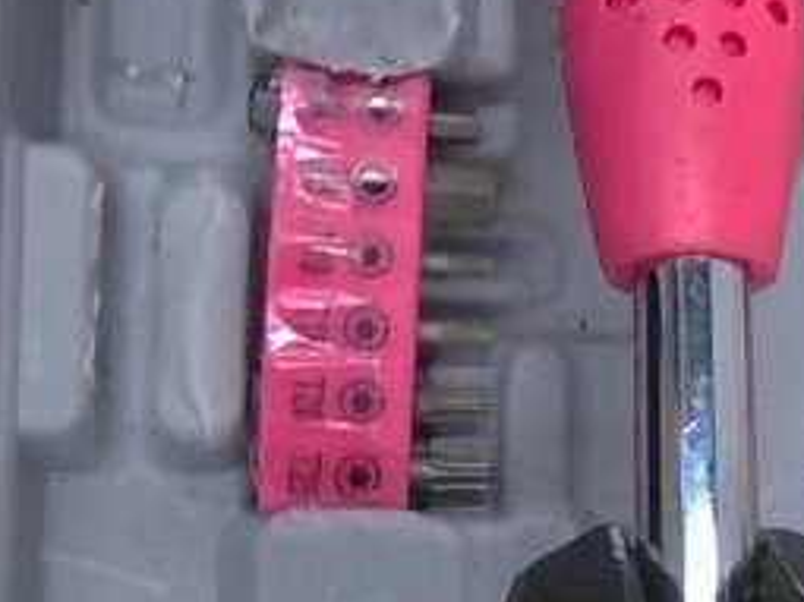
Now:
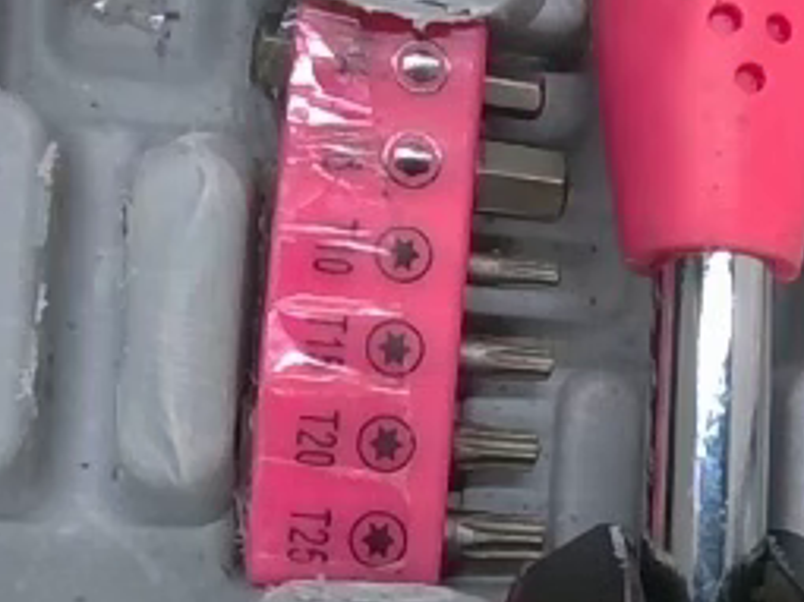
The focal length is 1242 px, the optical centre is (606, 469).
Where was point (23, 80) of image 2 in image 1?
[76, 133]
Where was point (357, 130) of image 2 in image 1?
[330, 161]
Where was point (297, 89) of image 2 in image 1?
[284, 133]
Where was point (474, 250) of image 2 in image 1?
[426, 250]
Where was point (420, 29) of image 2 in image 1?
[377, 81]
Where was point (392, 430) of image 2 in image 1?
[366, 391]
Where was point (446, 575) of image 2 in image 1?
[413, 503]
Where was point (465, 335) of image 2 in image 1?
[422, 317]
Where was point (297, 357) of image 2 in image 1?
[291, 338]
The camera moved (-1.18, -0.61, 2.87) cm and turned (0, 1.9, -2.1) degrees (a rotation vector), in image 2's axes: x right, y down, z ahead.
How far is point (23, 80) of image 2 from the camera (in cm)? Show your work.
In image 1: (76, 133)
Lens distortion: small
With the camera's turn undone = (76, 133) rotated by (0, -1.9, 2.1) degrees = (40, 108)
Parallax in y = 108 - 80 = 28 px
Pixels from centre = 108 - 469 = -361 px
Depth = (focal length * move down - pixels from centre * move ahead) / parallax = (1242 * (-0.61) - (-361) * 2.87) / 28 = (-757.62 - (-1036.07)) / 28 = 278.45 / 28 = 9.9 cm
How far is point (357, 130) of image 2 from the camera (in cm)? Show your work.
In image 1: (330, 161)
Lens distortion: small
With the camera's turn undone = (330, 161) rotated by (0, -1.9, 2.1) degrees = (298, 148)
Parallax in x = 298 - 357 = -59 px
Pixels from centre = 298 - 606 = -308 px
Depth = (focal length * move right - pixels from centre * move ahead) / parallax = (1242 * (-1.18) - (-308) * 2.87) / (-59) = (-1465.56 - (-883.96)) / (-59) = -581.6 / (-59) = 9.9 cm
